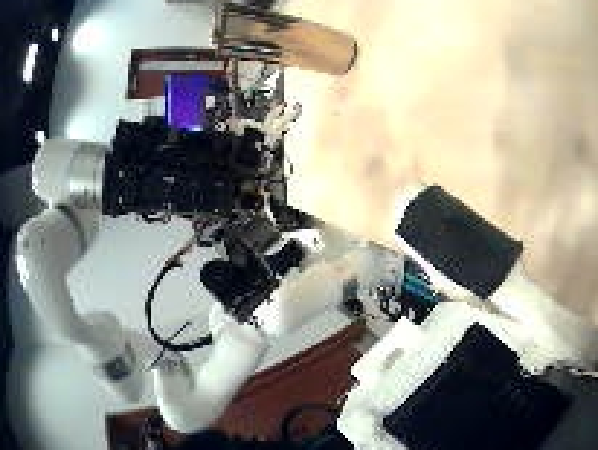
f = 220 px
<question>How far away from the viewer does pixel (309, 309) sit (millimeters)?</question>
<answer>Around 386 millimeters.</answer>
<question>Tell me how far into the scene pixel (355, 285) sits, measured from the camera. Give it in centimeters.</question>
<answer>Around 43.5 centimeters.</answer>
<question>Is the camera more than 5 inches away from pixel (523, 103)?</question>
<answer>Yes.</answer>
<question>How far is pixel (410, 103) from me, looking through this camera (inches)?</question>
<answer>Around 12.2 inches.</answer>
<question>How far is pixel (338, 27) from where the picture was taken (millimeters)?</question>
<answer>Around 404 millimeters.</answer>
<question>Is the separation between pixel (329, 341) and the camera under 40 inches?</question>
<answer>No.</answer>
